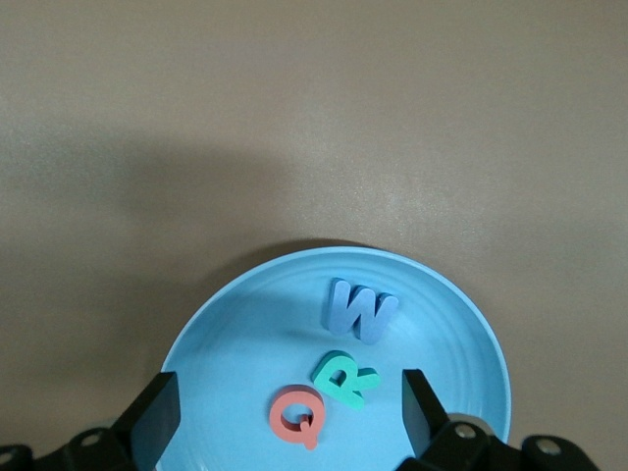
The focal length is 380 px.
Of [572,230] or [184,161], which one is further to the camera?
[572,230]

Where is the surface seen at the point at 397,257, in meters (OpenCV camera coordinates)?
(0.043, 0.011, 0.199)

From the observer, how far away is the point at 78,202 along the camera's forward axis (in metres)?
0.20

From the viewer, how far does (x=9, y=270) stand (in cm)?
20.1

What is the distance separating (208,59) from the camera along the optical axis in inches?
7.93

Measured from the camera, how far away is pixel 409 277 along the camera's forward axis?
210 millimetres

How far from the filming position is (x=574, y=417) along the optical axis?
24.7 centimetres

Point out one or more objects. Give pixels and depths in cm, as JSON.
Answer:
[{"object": "blue plate", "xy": [226, 364], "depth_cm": 21.2}]

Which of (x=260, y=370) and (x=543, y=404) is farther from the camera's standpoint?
(x=543, y=404)

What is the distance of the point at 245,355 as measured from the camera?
214mm

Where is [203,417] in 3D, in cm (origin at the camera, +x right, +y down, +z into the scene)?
(-6.3, 10.1, 21.0)

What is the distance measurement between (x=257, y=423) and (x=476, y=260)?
0.529 ft

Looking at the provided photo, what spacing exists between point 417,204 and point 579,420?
18.2 cm

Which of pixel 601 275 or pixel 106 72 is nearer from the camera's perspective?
pixel 106 72

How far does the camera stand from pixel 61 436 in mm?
213

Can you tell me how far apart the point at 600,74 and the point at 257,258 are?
9.07 inches

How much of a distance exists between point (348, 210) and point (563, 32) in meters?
0.16

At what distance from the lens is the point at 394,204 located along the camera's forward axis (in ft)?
0.72
